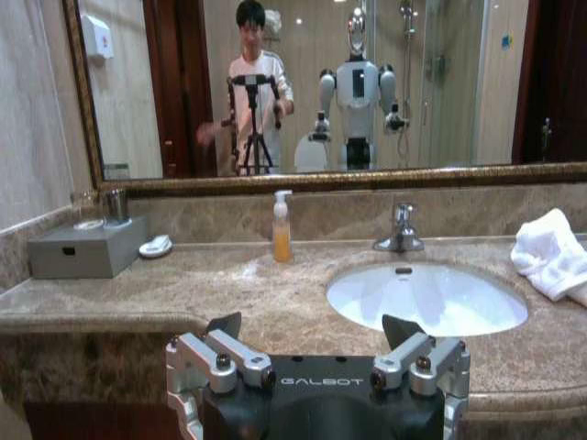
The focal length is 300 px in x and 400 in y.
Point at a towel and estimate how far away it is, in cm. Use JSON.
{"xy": [553, 253], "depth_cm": 65.8}
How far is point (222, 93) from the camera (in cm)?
207.6
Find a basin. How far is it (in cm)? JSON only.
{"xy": [426, 300], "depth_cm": 68.7}
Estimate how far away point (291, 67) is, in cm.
270.7
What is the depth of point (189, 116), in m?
2.010
